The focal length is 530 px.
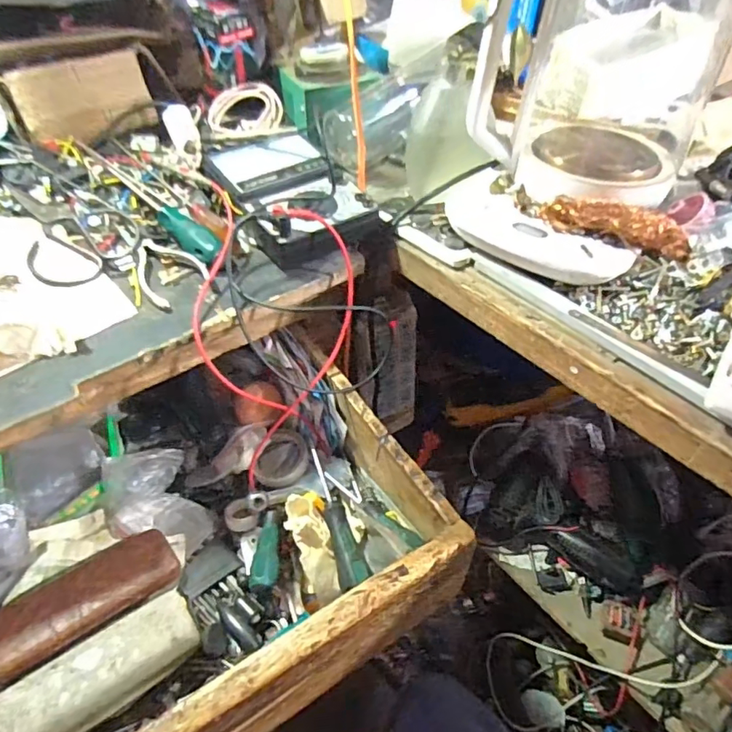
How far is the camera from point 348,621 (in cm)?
36.3

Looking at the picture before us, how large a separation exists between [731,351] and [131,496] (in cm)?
50.5

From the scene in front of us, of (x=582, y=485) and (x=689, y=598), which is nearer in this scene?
(x=689, y=598)

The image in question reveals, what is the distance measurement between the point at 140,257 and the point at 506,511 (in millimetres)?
541

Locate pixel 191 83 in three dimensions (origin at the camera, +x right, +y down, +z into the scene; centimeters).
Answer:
(-21.9, -35.5, 67.2)

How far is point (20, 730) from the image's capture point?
370 millimetres

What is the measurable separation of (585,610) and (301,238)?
0.554 m

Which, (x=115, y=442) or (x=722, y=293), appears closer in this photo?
(x=722, y=293)

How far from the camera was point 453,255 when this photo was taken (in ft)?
1.602

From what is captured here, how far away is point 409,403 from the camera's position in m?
0.738

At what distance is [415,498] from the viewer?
17.71 inches

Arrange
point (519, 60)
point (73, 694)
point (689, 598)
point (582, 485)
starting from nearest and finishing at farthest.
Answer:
point (73, 694) → point (519, 60) → point (689, 598) → point (582, 485)

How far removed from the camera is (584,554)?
2.159 feet

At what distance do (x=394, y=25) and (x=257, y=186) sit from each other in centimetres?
32.4

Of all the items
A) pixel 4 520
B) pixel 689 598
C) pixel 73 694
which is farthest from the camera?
pixel 689 598

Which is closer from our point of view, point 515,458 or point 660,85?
point 660,85

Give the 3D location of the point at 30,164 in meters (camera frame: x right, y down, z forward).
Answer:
(-0.377, -0.227, 0.601)

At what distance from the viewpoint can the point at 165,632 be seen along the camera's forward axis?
1.389 feet

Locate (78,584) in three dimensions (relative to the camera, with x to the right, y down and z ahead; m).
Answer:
(-0.243, 0.185, 0.451)

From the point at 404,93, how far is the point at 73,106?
0.376m

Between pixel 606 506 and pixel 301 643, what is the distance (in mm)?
488

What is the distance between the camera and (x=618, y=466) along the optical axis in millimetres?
692

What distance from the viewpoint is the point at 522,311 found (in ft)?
1.444
